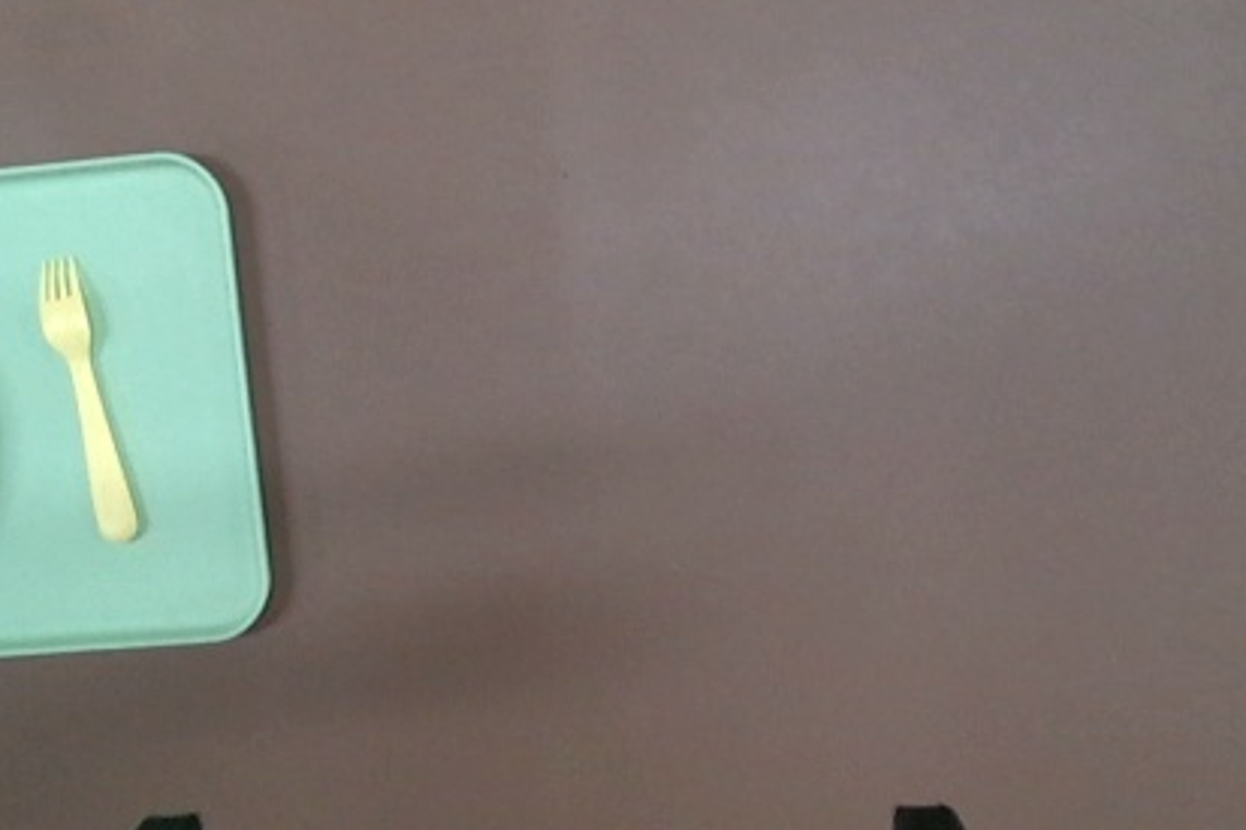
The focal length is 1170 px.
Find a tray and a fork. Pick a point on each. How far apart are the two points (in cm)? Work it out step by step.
Tray: pixel (13, 574), depth ≈ 64.8 cm
Fork: pixel (61, 297), depth ≈ 63.1 cm
Difference across the image ≈ 15.8 cm
Depth difference = 64.8 - 63.1 = 1.7 cm
Total distance = √(difference across the image² + depth difference²) = √(15.8² + 1.7²) = 15.9 cm
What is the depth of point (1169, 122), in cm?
59.4
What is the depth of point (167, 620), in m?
0.65
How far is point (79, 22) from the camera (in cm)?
62.2
